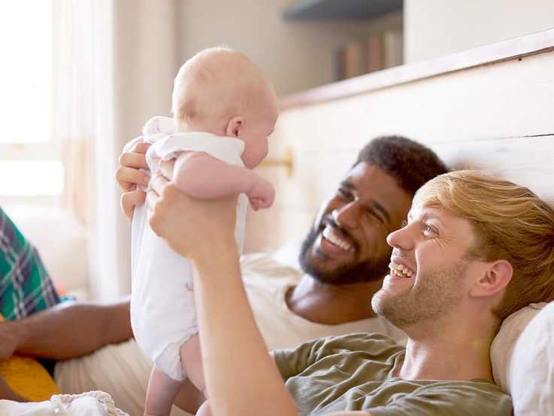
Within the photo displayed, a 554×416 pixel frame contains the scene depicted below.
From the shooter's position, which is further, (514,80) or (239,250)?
(514,80)

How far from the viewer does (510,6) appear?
6.62 feet

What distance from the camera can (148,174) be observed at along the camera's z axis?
44.0 inches

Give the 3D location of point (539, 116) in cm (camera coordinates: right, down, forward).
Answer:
(55, -19, 135)

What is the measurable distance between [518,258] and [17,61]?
2.82m

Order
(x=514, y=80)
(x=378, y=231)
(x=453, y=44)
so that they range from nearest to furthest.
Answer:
(x=514, y=80)
(x=378, y=231)
(x=453, y=44)

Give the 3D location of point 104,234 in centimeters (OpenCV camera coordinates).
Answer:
(-79, 12, 296)

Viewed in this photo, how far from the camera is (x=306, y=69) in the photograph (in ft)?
11.0

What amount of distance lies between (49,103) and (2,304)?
1788 mm

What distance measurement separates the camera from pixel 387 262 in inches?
67.3

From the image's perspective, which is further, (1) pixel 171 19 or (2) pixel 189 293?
(1) pixel 171 19

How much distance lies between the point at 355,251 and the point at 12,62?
2.32 m

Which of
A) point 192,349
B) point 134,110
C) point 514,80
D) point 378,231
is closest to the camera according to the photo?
point 192,349

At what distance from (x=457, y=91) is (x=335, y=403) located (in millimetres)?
873

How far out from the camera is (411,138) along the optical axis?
1.82 m

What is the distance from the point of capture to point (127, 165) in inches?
43.3

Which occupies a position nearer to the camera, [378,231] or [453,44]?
[378,231]

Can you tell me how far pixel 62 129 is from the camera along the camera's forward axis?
3092 mm

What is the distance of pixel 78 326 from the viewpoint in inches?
66.6

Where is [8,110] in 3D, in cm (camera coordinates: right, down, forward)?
(-135, -49, 325)

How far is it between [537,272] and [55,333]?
115 centimetres

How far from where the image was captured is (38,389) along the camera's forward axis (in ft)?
4.80

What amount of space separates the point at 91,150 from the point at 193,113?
224 centimetres
